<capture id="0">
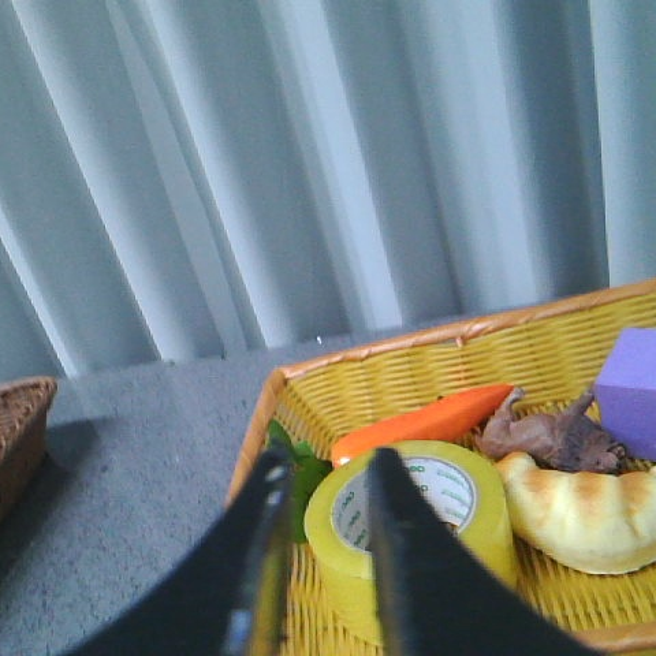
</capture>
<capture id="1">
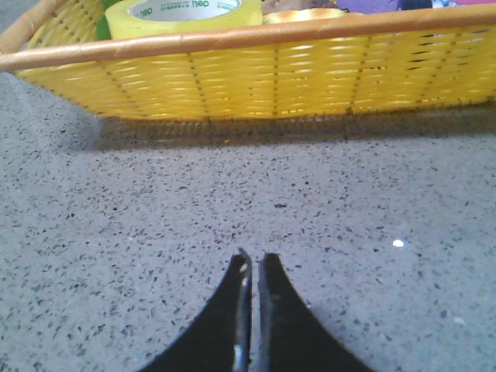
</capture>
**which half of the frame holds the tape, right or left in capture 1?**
left

